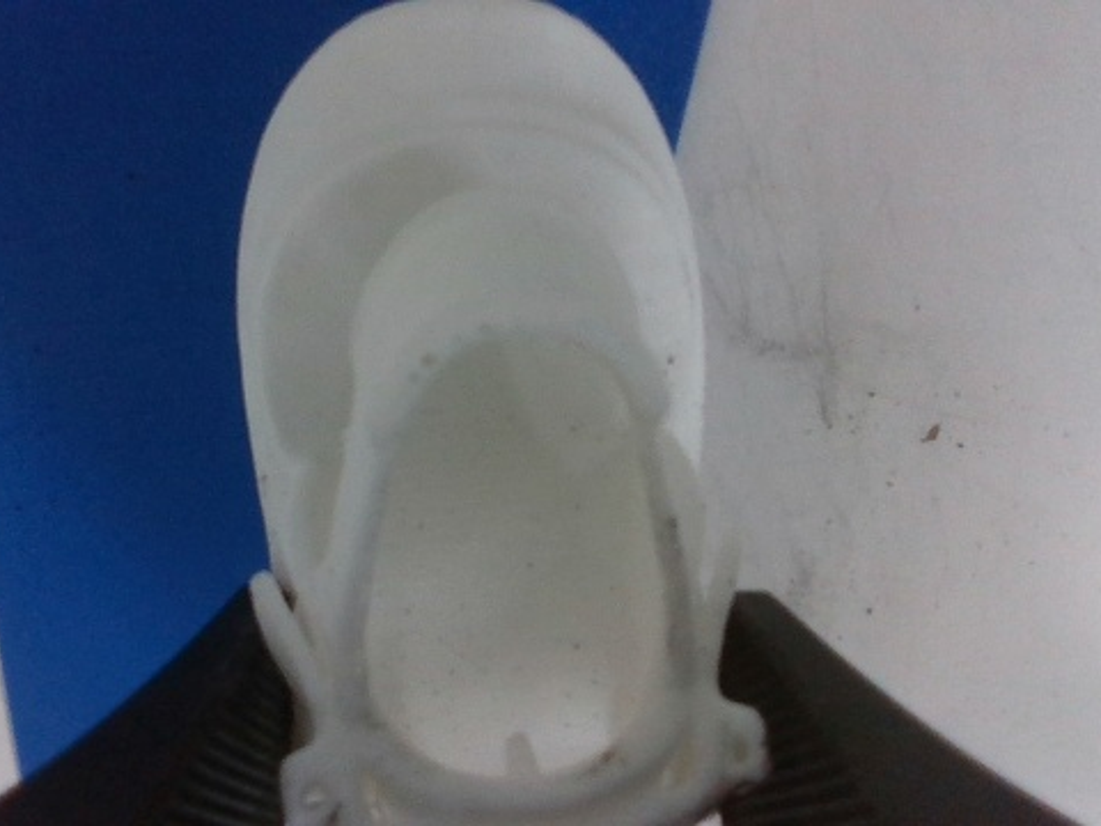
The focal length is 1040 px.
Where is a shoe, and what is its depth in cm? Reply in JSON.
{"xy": [480, 437], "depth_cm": 14.3}
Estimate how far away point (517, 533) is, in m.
0.143
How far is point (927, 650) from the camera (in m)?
0.184
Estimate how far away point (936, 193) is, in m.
0.145
